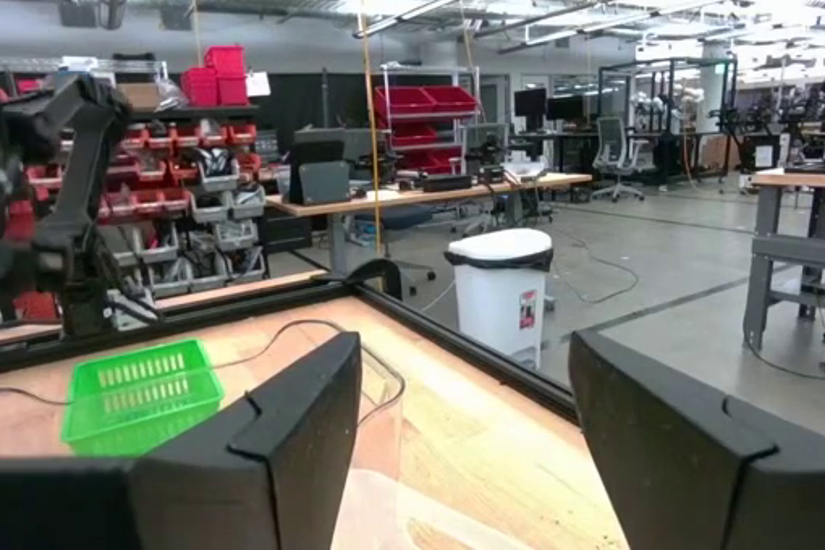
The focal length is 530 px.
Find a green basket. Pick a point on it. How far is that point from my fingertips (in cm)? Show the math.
Where the fingertips would meet: pixel (464, 351), depth ≈ 10.9 cm
Green basket: pixel (136, 392), depth ≈ 51.0 cm
Forward = object depth - fingertip depth = 51.0 - 10.9 = 40.1 cm
Right of the fingertips ≈ -28.1 cm
Down from the fingertips ≈ 10.9 cm
Distance = √(forward² + right² + down²) = √(40.1² + (-28.1)² + 10.9²) = 50.2 cm
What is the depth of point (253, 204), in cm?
228.0
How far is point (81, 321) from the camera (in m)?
0.655
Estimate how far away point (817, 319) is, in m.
2.601
